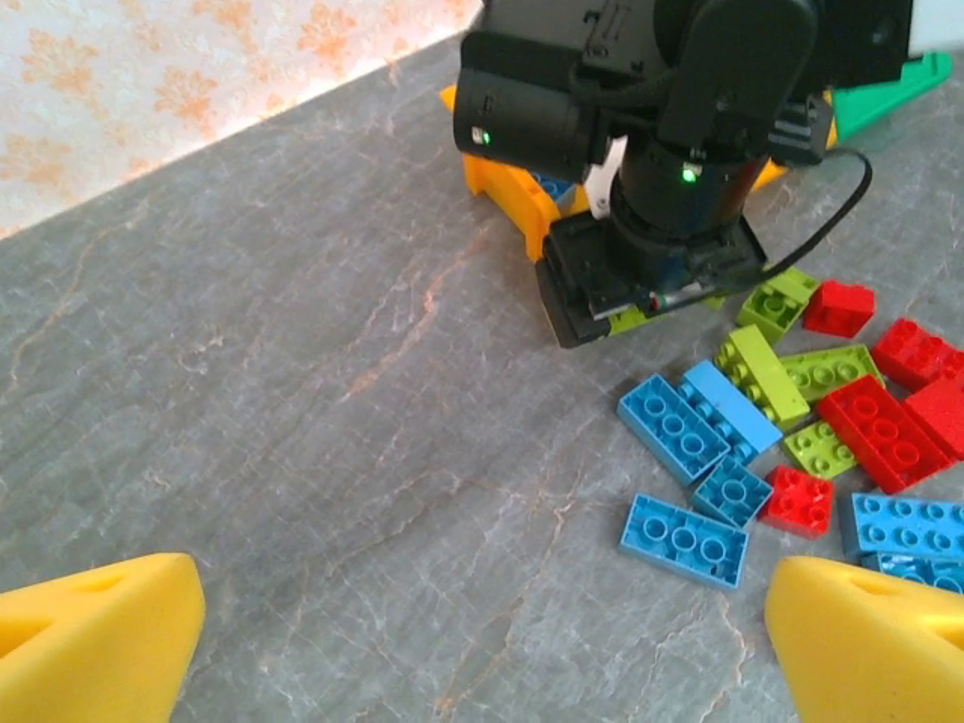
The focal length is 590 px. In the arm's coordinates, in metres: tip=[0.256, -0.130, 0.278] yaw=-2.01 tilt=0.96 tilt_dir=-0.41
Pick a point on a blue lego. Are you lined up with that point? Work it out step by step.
Blue lego: pixel (878, 523)
Where the gripper would land, going straight down: (517, 662)
Gap right in the image ≈ 0.204 m
Gap up in the image ≈ 0.065 m
Image right, in the arm's axes = (cos(yaw), sin(yaw)) = (cos(-2.01), sin(-2.01)) = (-0.425, -0.905)
Image up, in the arm's axes = (-sin(yaw), cos(yaw)) = (0.905, -0.425)
Move = gap right * image right + gap up * image up = 0.204 * (-0.425, -0.905) + 0.065 * (0.905, -0.425) = (-0.028, -0.212) m
New position = tip + move = (0.256, -0.130) + (-0.028, -0.212) = (0.228, -0.342) m
Distance to move = sqrt((-0.028)^2 + (-0.212)^2) = 0.214 m
Lined up (within 0.02 m)? 0.214 >= 0.02, so no
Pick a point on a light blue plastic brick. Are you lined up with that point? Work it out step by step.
Light blue plastic brick: pixel (674, 433)
Where the gripper would land, going straight down: (517, 662)
Gap right in the image ≈ 0.103 m
Gap up in the image ≈ 0.127 m
Image right, in the arm's axes = (cos(yaw), sin(yaw)) = (cos(-2.01), sin(-2.01)) = (-0.425, -0.905)
Image up, in the arm's axes = (-sin(yaw), cos(yaw)) = (0.905, -0.425)
Move = gap right * image right + gap up * image up = 0.103 * (-0.425, -0.905) + 0.127 * (0.905, -0.425) = (0.071, -0.147) m
New position = tip + move = (0.256, -0.130) + (0.071, -0.147) = (0.327, -0.277) m
Distance to move = sqrt(0.071^2 + (-0.147)^2) = 0.163 m
Lined up (within 0.02 m)? 0.163 >= 0.02, so no
